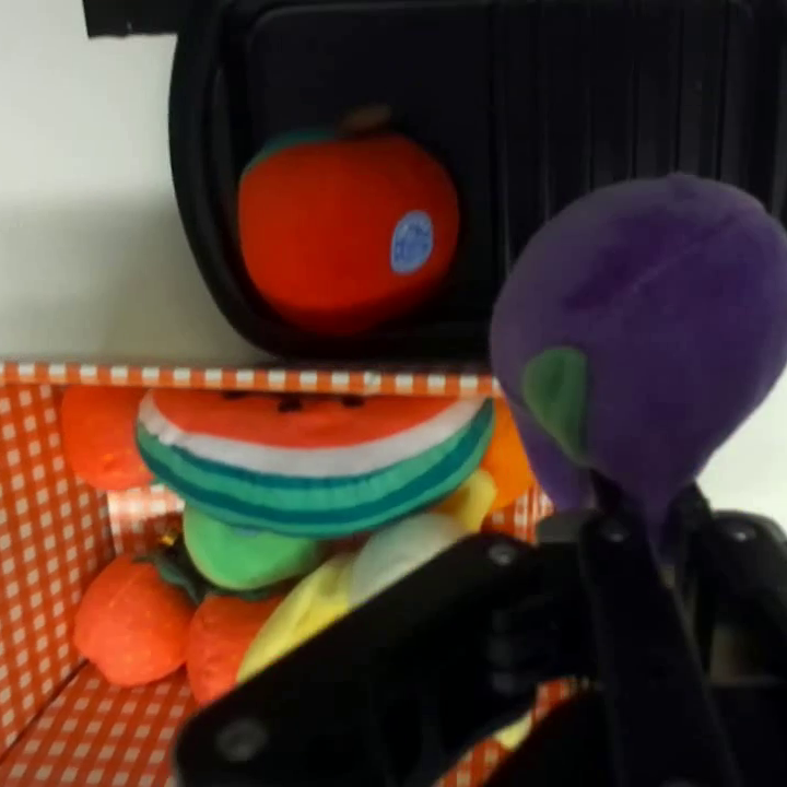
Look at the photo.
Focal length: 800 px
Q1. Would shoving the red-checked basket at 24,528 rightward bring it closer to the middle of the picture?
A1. yes

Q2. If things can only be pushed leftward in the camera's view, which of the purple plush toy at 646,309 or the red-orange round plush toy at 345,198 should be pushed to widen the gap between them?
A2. the red-orange round plush toy

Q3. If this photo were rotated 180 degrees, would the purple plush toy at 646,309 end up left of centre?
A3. yes

